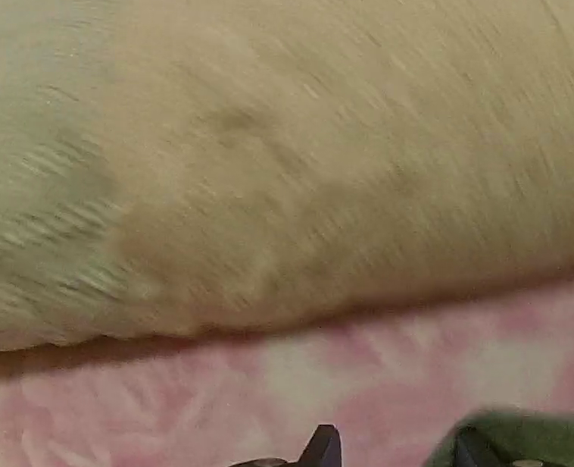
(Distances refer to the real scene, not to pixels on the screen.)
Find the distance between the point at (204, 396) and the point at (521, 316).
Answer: Roughly 12.7 cm.
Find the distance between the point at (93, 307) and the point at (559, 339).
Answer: Roughly 17.7 cm.
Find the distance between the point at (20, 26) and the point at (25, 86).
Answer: Roughly 4.8 cm.
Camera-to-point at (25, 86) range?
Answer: It's roughly 20.6 cm from the lens.
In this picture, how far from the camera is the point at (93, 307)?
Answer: I'd estimate 20.1 cm.
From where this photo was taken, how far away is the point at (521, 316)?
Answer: I'd estimate 20.6 cm.
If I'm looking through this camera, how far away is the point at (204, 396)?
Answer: Roughly 20.7 cm from the viewpoint.
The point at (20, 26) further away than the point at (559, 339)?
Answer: Yes.
